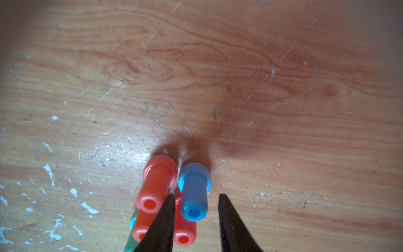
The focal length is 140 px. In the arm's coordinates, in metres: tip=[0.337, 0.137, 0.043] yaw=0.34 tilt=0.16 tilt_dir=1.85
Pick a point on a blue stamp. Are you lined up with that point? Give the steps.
Blue stamp: at (193, 191)
Going straight down, the gripper lands at: (198, 203)
Error right in the picture ~ -0.003 m
Error up in the picture ~ 0.009 m
Picture right, in the arm's axes = (cos(yaw), sin(yaw)) = (cos(0.34), sin(0.34)) = (0.943, 0.333)
Picture up, in the arm's axes = (-sin(yaw), cos(yaw)) = (-0.333, 0.943)
Move = error right * picture right + error up * picture up = -0.003 * (0.943, 0.333) + 0.009 * (-0.333, 0.943) = (-0.006, 0.007) m
Target = tip + move = (0.337, 0.137) + (-0.006, 0.007) = (0.331, 0.144) m
Length of the move = sqrt((-0.006)**2 + 0.007**2) = 0.009 m
Lined up (within 0.02 m)? 0.009 < 0.02, so yes
